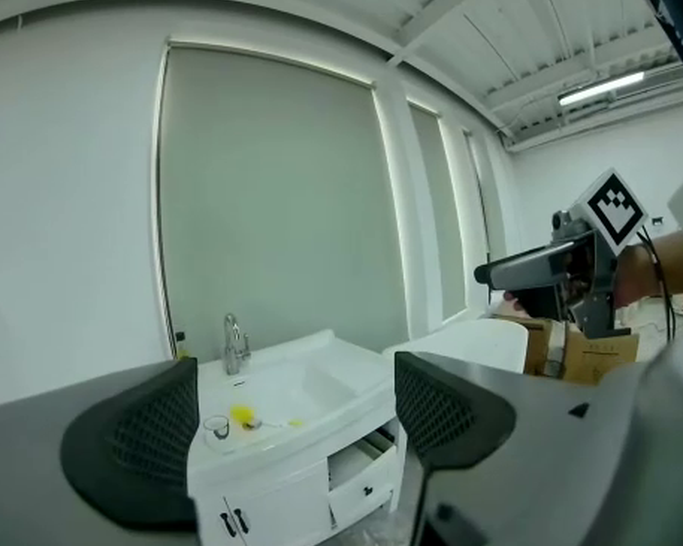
how much farther is the yellow brush seen at (244, 416) compared to the cup seen at (215, 430) -> Just about 9.5 centimetres.
The surface at (289, 54) vs the surface at (331, 90), which is nearer the lens? -> The surface at (289, 54) is closest.
What is the distance between the camera and the surface at (189, 292)? -> I'd say 85.9 centimetres.
Is the distance from the camera to the surface at (443, 127) smaller than the distance from the camera to the surface at (193, 407)? Yes or no? -> No.
Depth to the surface at (239, 124), please. -> Close to 97.5 centimetres.
What is the distance between the camera and the surface at (316, 270)? -> Close to 126.8 centimetres.
If you stretched a string from the yellow brush seen at (244, 416) straight to the cup seen at (215, 430), how long would it be? -> Roughly 11.6 centimetres.
what is distance between the surface at (239, 124) and the surface at (289, 54) -> About 70.8 centimetres, straight-line.
